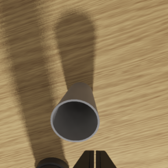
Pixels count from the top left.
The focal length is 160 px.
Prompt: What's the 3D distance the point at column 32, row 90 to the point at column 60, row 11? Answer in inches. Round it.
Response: Close to 7 inches.

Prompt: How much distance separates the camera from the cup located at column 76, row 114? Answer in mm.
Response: Roughly 332 millimeters from the viewpoint.

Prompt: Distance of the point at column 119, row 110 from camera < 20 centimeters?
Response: no

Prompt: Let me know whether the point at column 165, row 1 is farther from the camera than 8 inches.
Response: yes

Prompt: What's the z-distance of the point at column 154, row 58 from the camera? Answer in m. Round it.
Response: About 0.33 meters.

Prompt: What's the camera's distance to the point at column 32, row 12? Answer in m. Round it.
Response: The point at column 32, row 12 sits about 0.32 meters away.

